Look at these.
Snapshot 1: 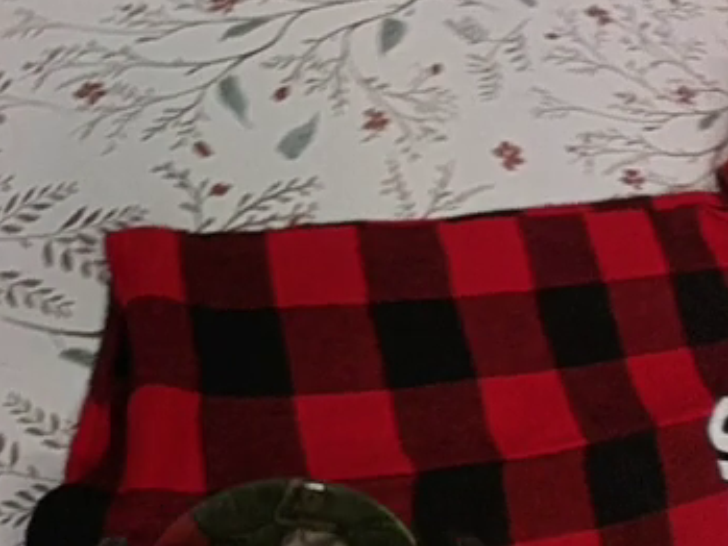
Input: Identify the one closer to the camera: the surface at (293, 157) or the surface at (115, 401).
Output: the surface at (115, 401)
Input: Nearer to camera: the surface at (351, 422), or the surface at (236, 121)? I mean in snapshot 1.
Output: the surface at (351, 422)
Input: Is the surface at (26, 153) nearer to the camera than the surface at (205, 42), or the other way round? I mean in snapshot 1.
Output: the surface at (26, 153)
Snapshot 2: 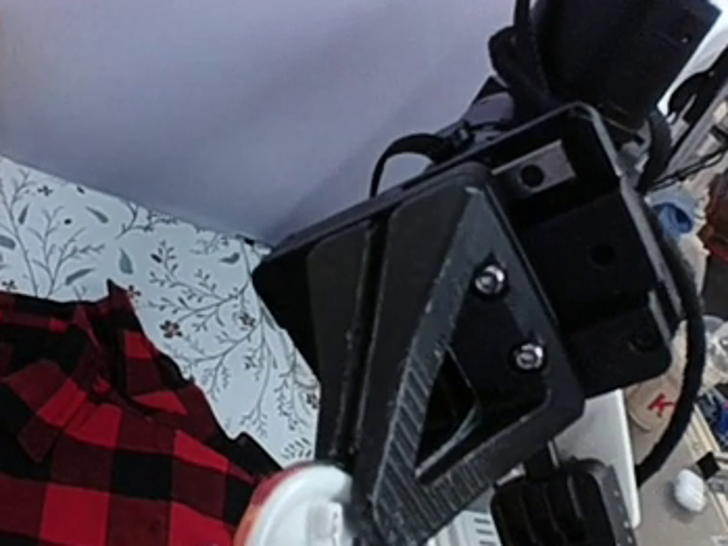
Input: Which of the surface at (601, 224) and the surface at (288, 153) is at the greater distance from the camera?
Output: the surface at (288, 153)
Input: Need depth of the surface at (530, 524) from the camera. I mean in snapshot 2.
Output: around 19.4 cm
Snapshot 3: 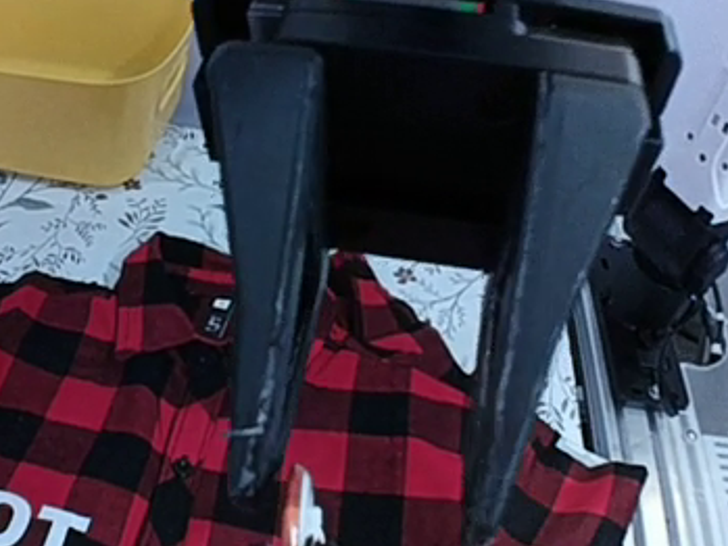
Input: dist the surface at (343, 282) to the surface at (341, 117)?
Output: around 40.8 cm
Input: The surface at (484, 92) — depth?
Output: around 13.1 cm
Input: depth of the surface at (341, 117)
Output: around 14.2 cm
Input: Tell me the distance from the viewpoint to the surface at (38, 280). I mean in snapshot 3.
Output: around 48.8 cm
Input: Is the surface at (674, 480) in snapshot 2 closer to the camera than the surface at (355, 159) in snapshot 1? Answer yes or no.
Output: no
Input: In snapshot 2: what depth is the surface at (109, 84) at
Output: around 62.4 cm
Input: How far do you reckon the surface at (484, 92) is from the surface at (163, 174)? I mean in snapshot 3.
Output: around 52.8 cm
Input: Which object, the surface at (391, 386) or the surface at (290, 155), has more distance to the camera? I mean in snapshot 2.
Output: the surface at (290, 155)
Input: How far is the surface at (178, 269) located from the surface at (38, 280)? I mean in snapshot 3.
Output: around 10.7 cm
